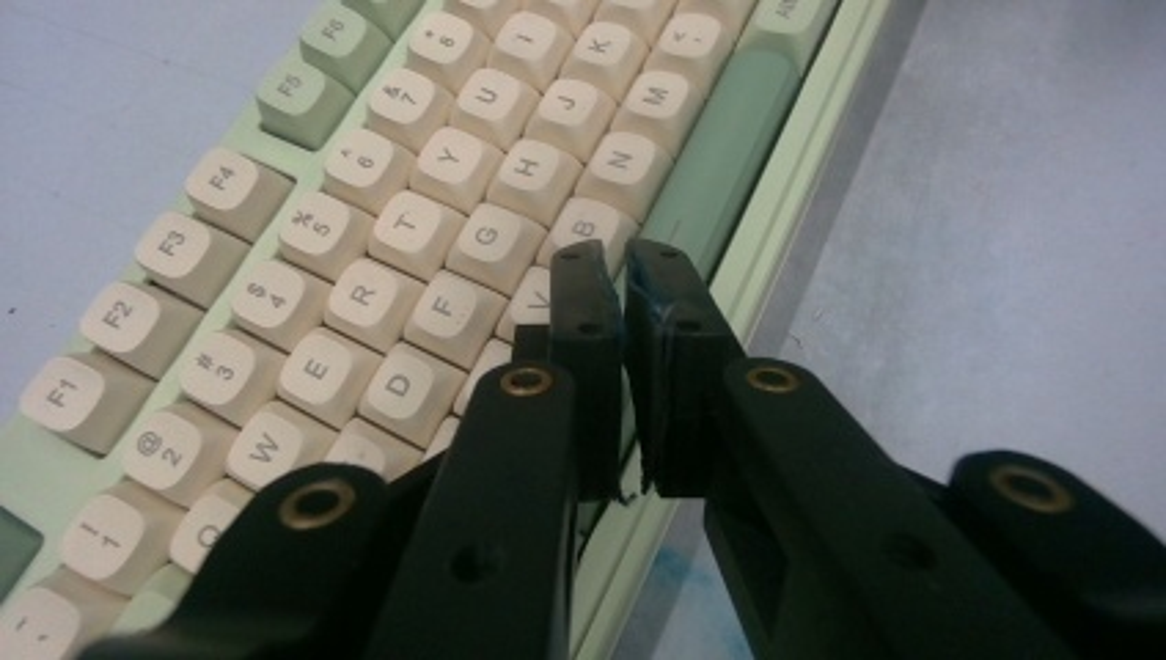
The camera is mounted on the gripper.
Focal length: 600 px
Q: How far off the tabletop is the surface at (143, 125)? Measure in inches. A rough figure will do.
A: approximately 0 inches
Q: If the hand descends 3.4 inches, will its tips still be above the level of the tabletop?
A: no
